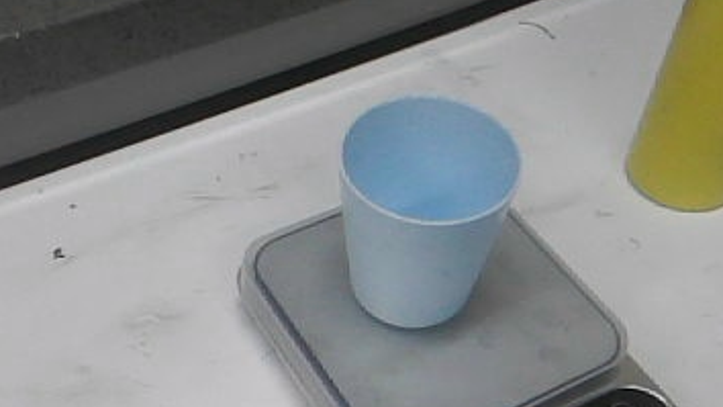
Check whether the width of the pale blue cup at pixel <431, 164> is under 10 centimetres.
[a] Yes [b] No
a
